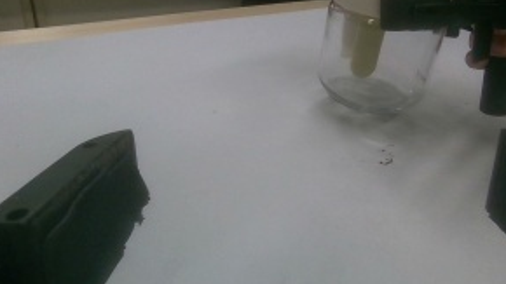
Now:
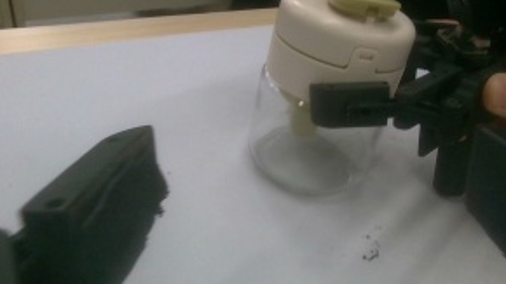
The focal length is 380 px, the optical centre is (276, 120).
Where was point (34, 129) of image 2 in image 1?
[102, 86]
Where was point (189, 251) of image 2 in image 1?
[240, 158]
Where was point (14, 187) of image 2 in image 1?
[97, 121]
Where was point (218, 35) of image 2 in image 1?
[240, 20]
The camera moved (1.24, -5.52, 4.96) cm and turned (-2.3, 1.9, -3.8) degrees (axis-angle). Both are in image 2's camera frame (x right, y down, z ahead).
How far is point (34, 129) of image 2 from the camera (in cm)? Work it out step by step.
In image 1: (102, 86)
Lens distortion: small
Without the rotation = (102, 86) rotated by (2.3, -1.9, 3.8) degrees = (89, 58)
Parallax in y = 58 - 129 = -71 px
Pixels from centre = 58 - 120 = -62 px
Depth = (focal length · move down - pixels from centre · move ahead) / parallax = (380 · (-5.52) - (-62) · 4.96) / (-71) = (-2097.6 - (-307.52)) / (-71) = -1790.08 / (-71) = 25.2 cm
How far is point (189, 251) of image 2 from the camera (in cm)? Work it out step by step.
In image 1: (240, 158)
Lens distortion: small
Without the rotation = (240, 158) rotated by (2.3, -1.9, 3.8) degrees = (225, 140)
Parallax in y = 140 - 251 = -111 px
Pixels from centre = 140 - 120 = 20 px
Depth = (focal length · move down - pixels from centre · move ahead) / parallax = (380 · (-5.52) - 20 · 4.96) / (-111) = (-2097.6 - 99.2) / (-111) = -2196.8 / (-111) = 19.8 cm
